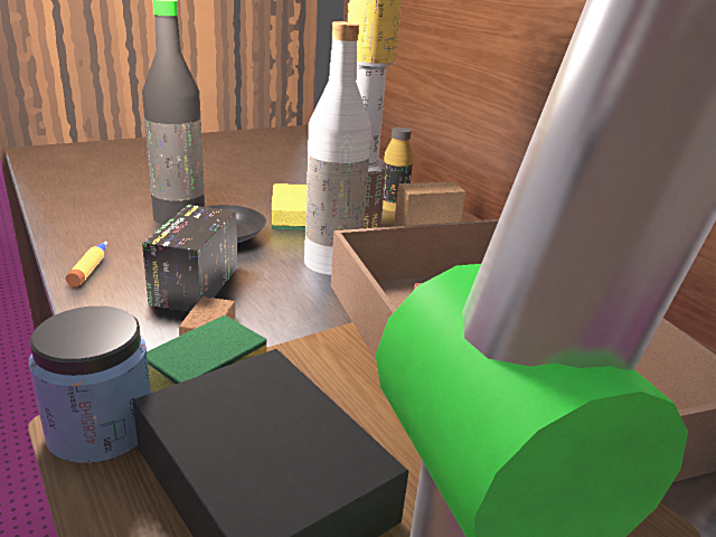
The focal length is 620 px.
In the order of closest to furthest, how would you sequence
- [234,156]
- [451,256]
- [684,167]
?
[684,167], [451,256], [234,156]

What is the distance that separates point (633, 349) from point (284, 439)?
0.945 ft

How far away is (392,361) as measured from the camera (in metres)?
0.28

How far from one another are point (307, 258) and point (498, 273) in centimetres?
58.8

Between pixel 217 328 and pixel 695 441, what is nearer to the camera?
pixel 695 441

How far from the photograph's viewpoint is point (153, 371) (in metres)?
0.55

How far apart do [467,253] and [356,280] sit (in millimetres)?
202

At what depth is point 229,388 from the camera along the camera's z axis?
0.50 meters

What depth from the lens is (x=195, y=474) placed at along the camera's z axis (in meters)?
0.42

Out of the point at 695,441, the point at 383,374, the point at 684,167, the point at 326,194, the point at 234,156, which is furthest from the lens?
the point at 234,156

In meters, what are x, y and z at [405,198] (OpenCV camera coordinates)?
(0.069, -0.101, 0.896)

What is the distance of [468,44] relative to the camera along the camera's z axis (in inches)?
42.80

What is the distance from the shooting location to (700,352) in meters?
0.56

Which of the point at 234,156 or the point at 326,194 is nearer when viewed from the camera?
the point at 326,194

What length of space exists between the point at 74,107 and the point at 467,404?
118.3cm

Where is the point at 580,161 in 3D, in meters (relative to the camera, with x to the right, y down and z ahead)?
(0.075, -0.036, 0.208)

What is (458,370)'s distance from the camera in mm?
245

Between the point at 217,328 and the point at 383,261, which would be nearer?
the point at 217,328

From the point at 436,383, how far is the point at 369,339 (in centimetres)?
40.0

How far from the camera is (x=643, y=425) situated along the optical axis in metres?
0.23

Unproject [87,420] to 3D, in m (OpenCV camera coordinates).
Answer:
(-0.202, 0.113, 0.462)

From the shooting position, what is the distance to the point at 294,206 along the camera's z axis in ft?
3.00

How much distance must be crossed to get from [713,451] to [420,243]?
1.275 ft
